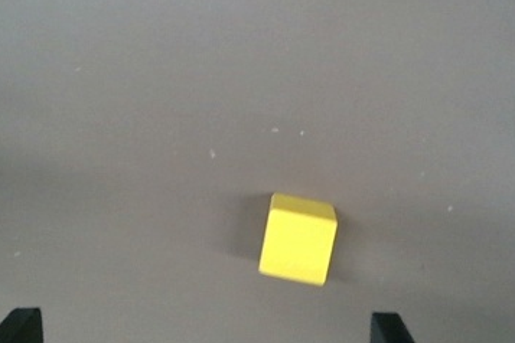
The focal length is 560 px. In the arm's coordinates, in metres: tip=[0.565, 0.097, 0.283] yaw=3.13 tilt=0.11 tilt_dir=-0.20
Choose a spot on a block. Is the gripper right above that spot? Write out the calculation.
Block: pixel (297, 241)
Where the gripper would land: (269, 163)
Error right in the picture ~ 0.023 m
Error up in the picture ~ -0.051 m
Picture right, in the arm's axes = (cos(yaw), sin(yaw)) = (cos(3.13), sin(3.13)) = (-1.000, 0.012)
Picture up, in the arm's axes = (-sin(yaw), cos(yaw)) = (-0.012, -1.000)
Move = error right * picture right + error up * picture up = 0.023 * (-1.000, 0.012) + (-0.051) * (-0.012, -1.000) = (-0.022, 0.051) m
New position = tip + move = (0.565, 0.097) + (-0.022, 0.051) = (0.543, 0.148) m
Distance to move = sqrt((-0.022)**2 + 0.051**2) = 0.056 m
Lined up (within 0.02 m)? 0.056 >= 0.02, so no
